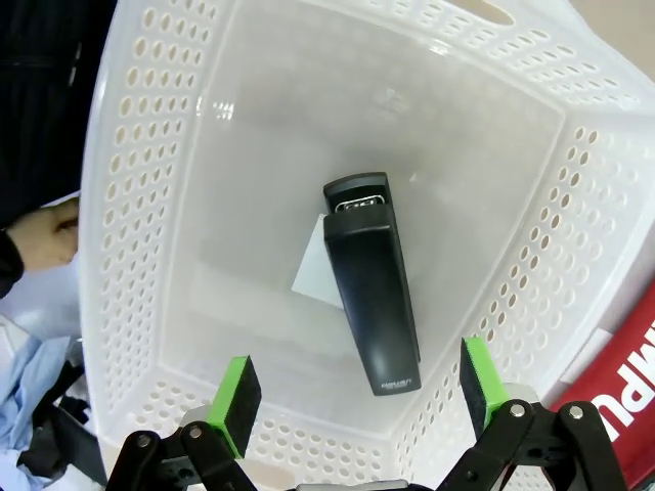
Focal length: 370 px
[INFO] camera range to the small black stapler: 156 mm
[INFO] the small black stapler width (real): 29 mm
